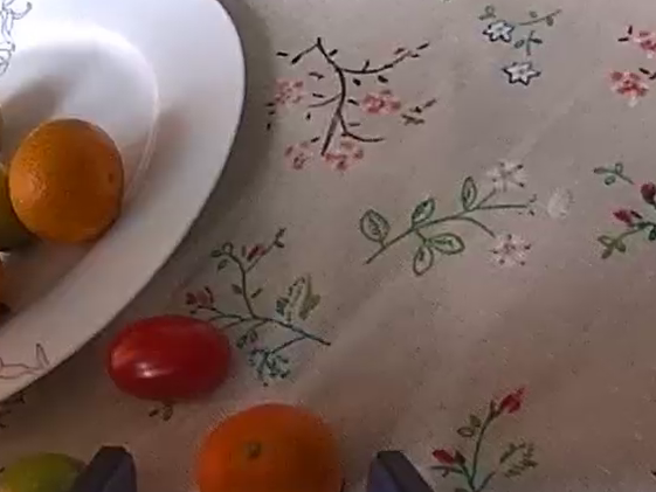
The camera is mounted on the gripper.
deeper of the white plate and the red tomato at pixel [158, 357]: The white plate.
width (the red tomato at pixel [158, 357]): 0.8 inches.
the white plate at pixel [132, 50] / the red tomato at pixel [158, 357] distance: 5.2 inches.
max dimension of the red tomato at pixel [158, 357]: 1.2 inches.
